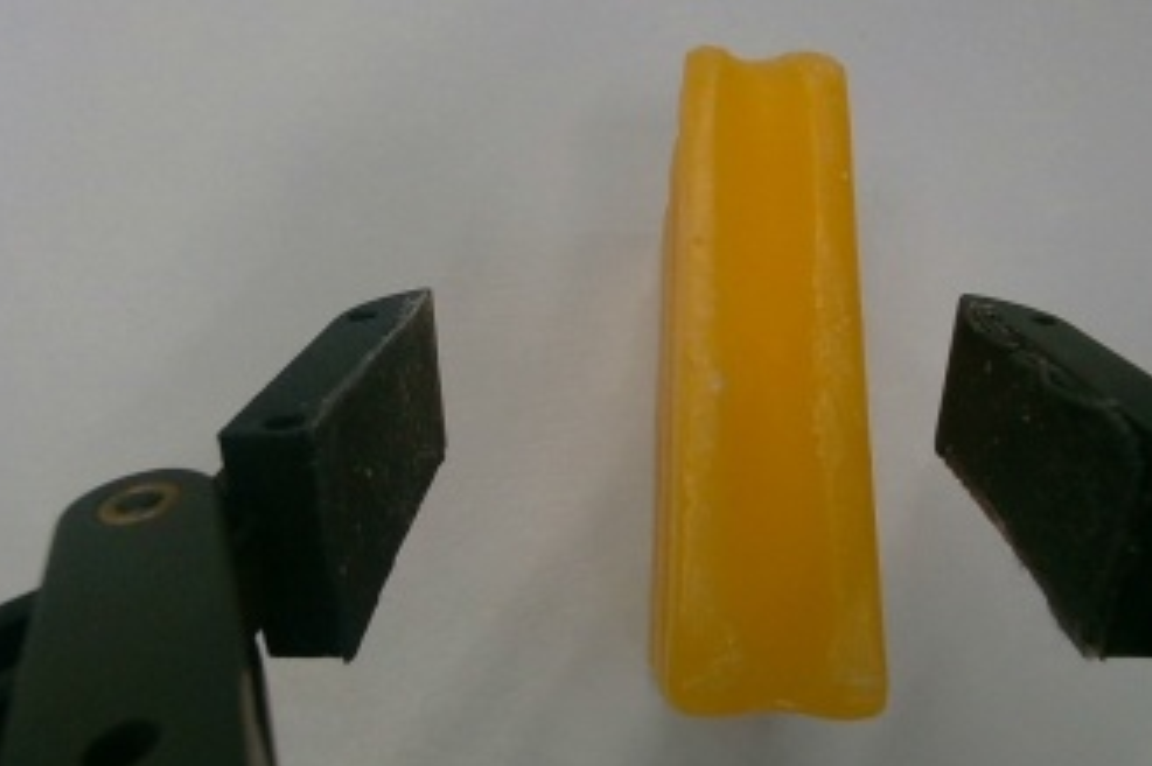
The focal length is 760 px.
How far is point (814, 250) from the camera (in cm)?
12.4
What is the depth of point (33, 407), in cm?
18.0
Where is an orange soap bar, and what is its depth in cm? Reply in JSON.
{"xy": [765, 526], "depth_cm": 10.9}
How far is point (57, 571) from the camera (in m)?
0.063
